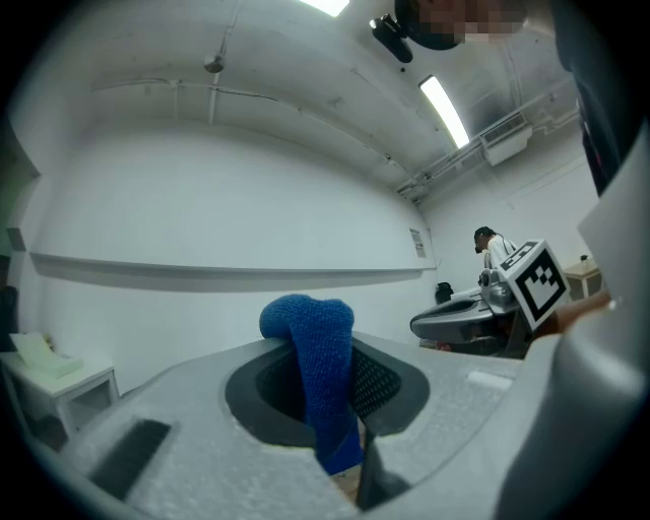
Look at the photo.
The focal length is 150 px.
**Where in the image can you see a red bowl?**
I'd need a view that shows the red bowl, and this one doesn't.

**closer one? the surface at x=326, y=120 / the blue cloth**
The blue cloth

